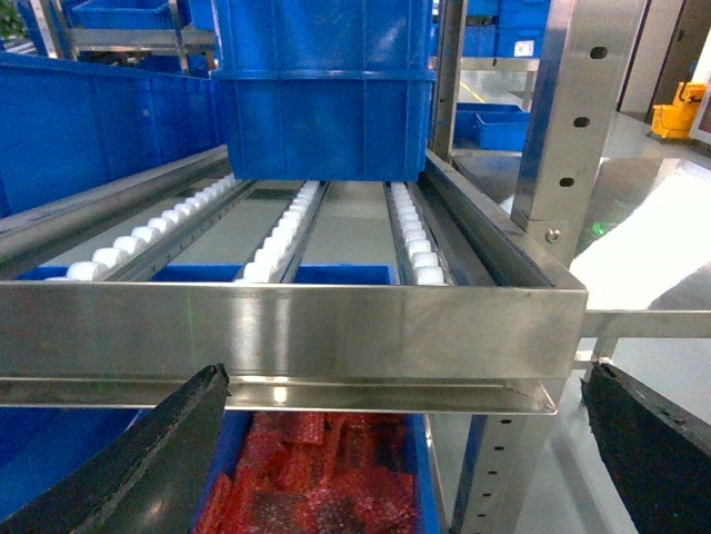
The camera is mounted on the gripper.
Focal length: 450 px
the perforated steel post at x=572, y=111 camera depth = 34.3 cm.
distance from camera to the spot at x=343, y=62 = 67.0 cm.
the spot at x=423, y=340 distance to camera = 29.3 cm.
